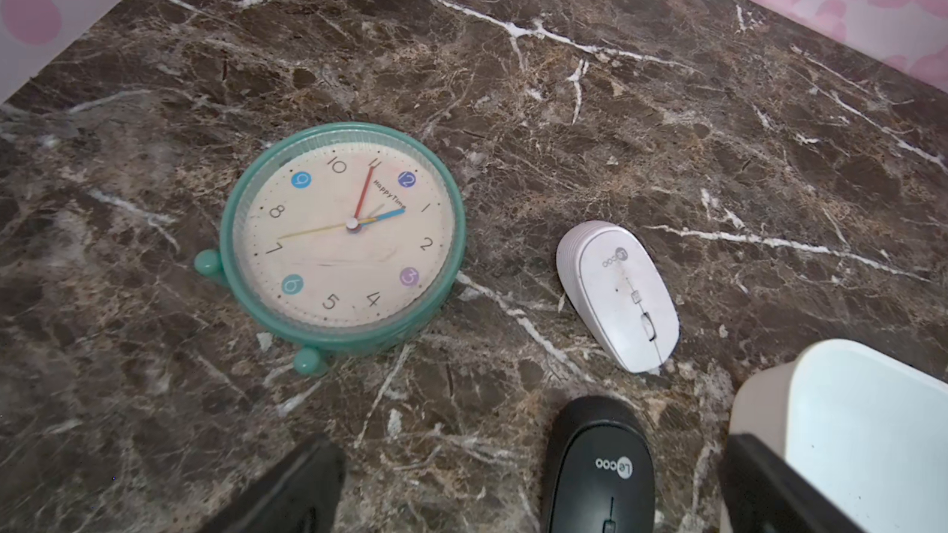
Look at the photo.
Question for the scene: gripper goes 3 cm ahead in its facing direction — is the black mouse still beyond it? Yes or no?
Yes.
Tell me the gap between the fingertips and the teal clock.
Approximately 16.9 cm.
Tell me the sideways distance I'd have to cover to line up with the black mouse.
3.3 cm to the right.
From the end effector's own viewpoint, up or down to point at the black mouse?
Down.
